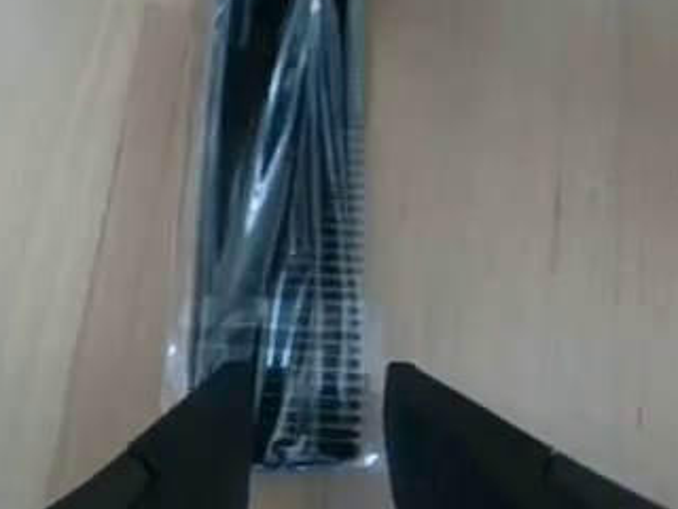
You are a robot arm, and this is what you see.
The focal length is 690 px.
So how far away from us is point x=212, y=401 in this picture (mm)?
87
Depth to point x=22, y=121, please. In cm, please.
12.8
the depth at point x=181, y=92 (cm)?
13.2
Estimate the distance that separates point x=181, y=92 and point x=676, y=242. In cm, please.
9.5
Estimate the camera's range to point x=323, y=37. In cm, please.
13.2
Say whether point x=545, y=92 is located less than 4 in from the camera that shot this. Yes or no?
No.
